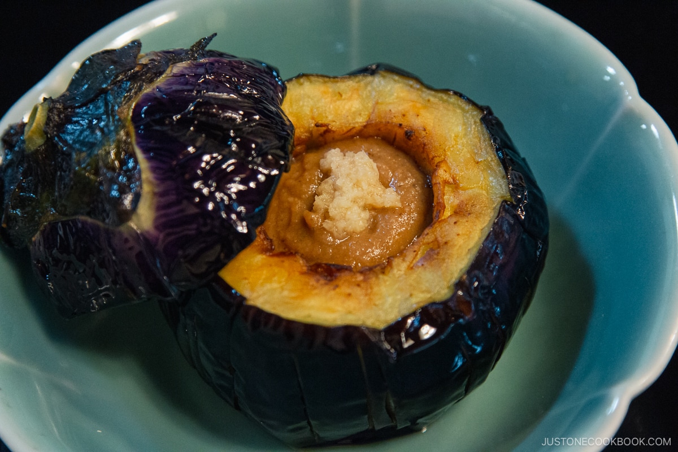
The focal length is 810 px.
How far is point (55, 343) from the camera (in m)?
0.214
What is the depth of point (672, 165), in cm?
21.0
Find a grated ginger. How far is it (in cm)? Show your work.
Pixel: (350, 192)
Edge pixels: (345, 237), (355, 152)
Size in the image = √((355 - 345)² + (237 - 152)²) = 86 px
Real size ≈ 2.0 cm
Depth = focal length · real size / size in the image = 810 · 2.0 / 86 = 18.8 cm
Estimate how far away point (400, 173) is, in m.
0.201
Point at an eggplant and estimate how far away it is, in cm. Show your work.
Pixel: (392, 303)
Edge pixels: (261, 425), (498, 118)
Size in the image = √((498 - 261)² + (425 - 118)²) = 388 px
Real size ≈ 8.9 cm
Depth = focal length · real size / size in the image = 810 · 8.9 / 388 = 18.6 cm
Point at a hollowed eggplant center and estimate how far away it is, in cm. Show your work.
Pixel: (350, 204)
Edge pixels: (264, 223), (430, 186)
Size in the image = √((430 - 264)² + (223 - 186)²) = 170 px
Real size ≈ 4.1 cm
Depth = focal length · real size / size in the image = 810 · 4.1 / 170 = 19.5 cm
